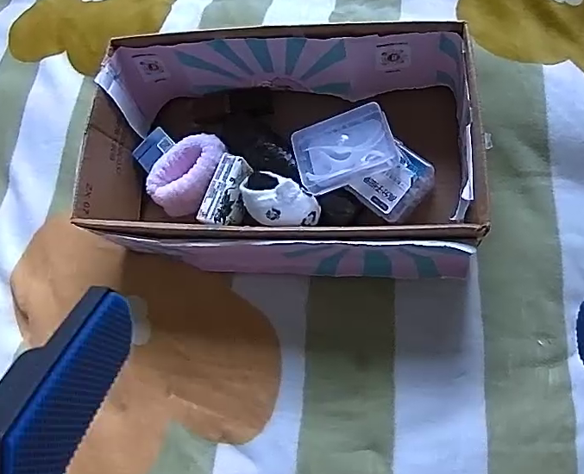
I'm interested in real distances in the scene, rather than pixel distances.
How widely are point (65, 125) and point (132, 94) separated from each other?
0.376 feet

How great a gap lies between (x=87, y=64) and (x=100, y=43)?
2.9cm

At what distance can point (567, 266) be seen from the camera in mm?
355

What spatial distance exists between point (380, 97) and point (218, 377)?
0.254 m

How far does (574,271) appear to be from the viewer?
35.3 cm

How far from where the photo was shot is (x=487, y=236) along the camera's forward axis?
374mm

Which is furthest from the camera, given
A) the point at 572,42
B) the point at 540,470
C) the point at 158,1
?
the point at 158,1

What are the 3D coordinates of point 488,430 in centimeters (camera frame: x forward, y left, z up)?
(32.8, -12.9, -13.7)

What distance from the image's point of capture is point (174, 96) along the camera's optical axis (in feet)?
1.461

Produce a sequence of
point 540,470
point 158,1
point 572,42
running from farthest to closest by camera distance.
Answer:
point 158,1, point 572,42, point 540,470

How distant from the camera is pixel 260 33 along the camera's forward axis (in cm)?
36.6

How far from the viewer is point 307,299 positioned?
0.389 meters

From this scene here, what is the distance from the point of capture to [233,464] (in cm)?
35.3

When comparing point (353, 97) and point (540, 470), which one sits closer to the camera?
point (540, 470)

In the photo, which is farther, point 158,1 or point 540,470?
point 158,1

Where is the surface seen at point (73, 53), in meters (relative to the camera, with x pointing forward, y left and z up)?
(0.524, 0.246, 0.192)

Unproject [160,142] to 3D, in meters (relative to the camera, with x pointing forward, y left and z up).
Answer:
(0.419, 0.108, 0.074)

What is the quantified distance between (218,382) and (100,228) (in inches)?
5.41

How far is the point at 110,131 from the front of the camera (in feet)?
1.313

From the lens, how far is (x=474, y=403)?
337 millimetres

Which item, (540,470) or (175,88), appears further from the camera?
(175,88)

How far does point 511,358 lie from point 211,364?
21.4 cm

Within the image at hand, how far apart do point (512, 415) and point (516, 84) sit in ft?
0.850
